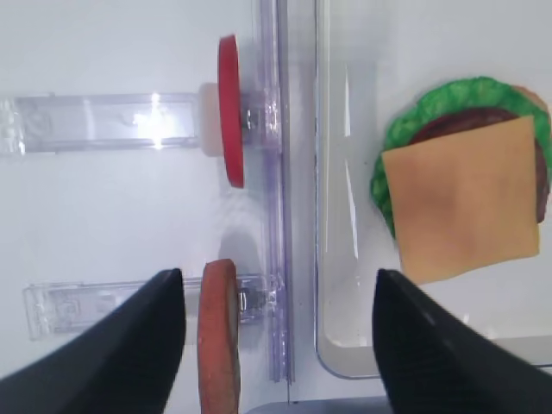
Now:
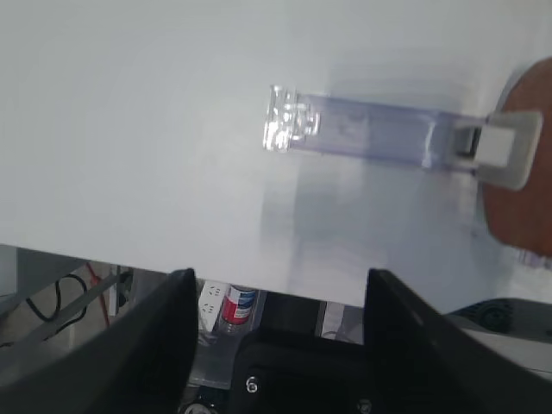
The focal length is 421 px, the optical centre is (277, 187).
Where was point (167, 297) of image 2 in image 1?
on the gripper
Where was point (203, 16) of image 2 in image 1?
out of view
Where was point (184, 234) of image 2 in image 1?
out of view
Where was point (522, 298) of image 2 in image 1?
[277, 401]
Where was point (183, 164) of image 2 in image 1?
out of view
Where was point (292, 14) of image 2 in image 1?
[26, 226]
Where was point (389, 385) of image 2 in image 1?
on the gripper
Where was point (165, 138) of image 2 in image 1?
out of view
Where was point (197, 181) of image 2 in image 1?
out of view
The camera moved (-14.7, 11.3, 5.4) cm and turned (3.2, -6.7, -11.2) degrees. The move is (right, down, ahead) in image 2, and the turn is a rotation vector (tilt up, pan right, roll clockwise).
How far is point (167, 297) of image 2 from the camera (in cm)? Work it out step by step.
Match in image 1: it moves with the camera, so can't triangulate
Depth ≈ 9.7 cm
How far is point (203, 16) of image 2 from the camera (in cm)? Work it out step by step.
Match in image 1: out of view, so can't triangulate
Depth ≈ 25.2 cm
